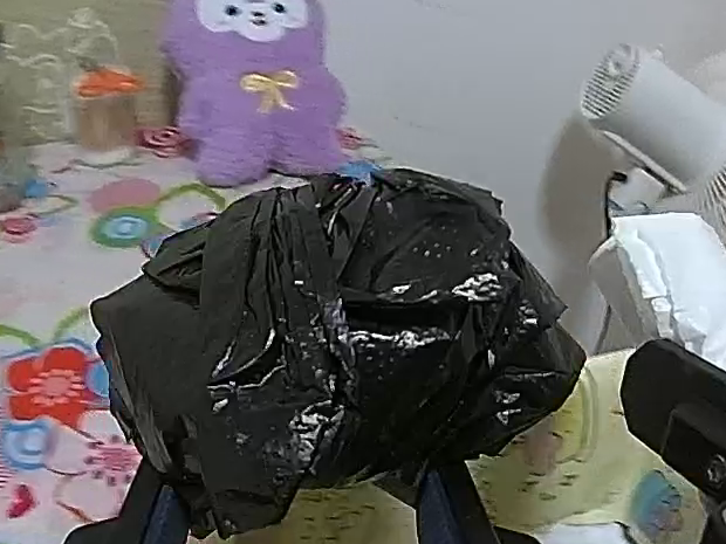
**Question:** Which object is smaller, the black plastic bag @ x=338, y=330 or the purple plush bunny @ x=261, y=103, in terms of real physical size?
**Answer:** The black plastic bag

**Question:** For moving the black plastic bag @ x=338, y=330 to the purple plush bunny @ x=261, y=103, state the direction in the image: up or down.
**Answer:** Up

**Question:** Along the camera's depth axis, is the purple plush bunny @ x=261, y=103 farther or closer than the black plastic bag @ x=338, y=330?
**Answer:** Farther

